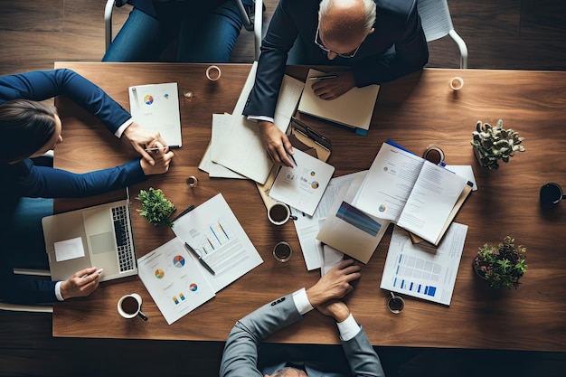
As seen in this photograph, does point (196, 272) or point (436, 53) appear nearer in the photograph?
point (196, 272)

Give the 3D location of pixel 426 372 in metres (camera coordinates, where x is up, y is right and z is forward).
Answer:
(-0.94, 0.73, 2.33)

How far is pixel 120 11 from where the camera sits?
252cm

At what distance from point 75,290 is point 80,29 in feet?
5.15

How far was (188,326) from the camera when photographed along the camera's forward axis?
1688mm

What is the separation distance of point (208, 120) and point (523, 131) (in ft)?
3.90

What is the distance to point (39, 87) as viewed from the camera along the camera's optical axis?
1.71 meters

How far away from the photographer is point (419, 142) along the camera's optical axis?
172 cm

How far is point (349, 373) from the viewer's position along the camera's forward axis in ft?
5.90

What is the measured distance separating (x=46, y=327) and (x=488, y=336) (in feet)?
7.11

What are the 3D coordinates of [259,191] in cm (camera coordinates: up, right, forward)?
(-1, -9, 173)

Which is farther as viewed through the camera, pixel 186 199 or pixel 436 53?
pixel 436 53

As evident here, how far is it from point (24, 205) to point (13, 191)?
187 mm

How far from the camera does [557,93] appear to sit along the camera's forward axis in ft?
5.61

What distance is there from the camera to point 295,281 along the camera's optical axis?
1.71m

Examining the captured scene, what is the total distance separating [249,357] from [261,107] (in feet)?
3.05

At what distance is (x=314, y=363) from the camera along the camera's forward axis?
1.80 metres

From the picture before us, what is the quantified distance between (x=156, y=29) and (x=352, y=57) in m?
0.94

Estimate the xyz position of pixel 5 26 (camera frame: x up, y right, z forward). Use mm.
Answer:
(904, -1549, 2545)

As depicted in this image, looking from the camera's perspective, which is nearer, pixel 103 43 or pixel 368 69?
pixel 368 69

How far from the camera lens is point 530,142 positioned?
1.71m
